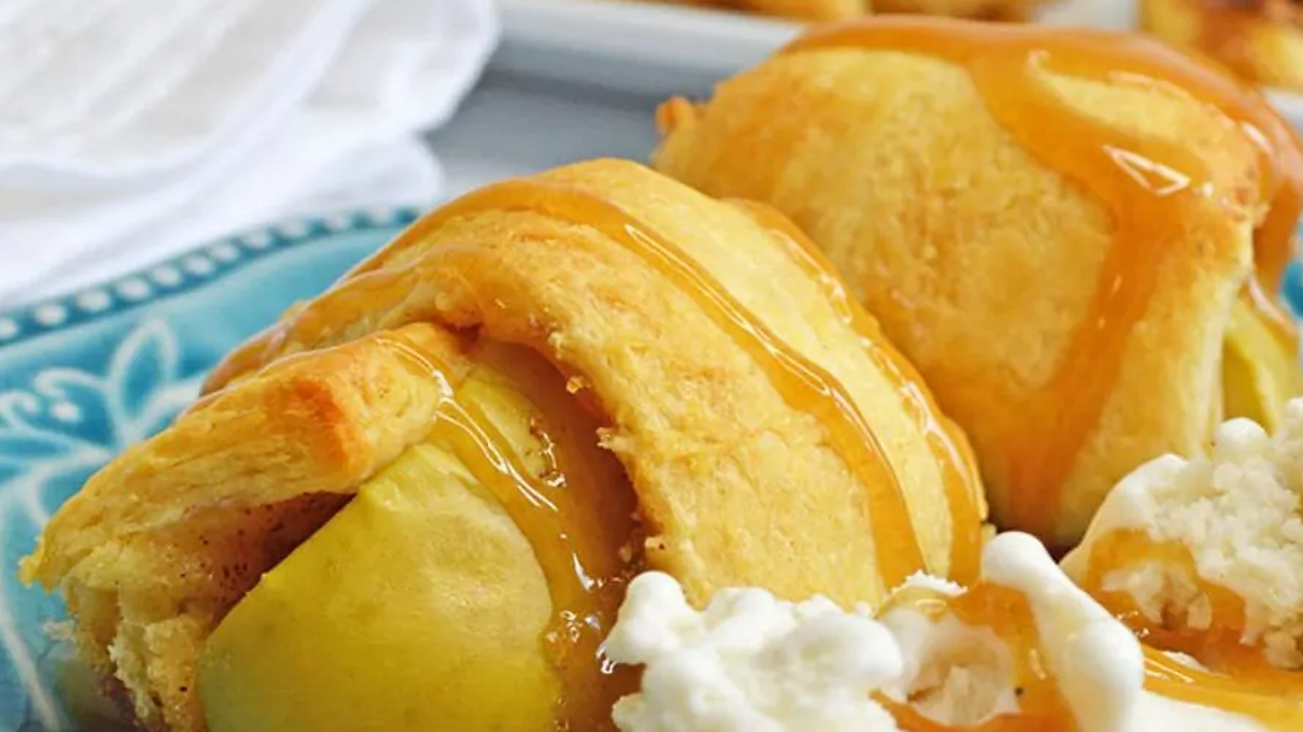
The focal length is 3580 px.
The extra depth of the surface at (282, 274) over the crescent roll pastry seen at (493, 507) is 4.1 inches.
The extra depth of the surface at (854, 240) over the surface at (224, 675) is 2.1 inches.
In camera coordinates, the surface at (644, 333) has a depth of 12.2 inches.
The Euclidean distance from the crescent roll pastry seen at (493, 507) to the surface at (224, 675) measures 1.1 inches.
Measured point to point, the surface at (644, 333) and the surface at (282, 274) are 4.2 inches apart.
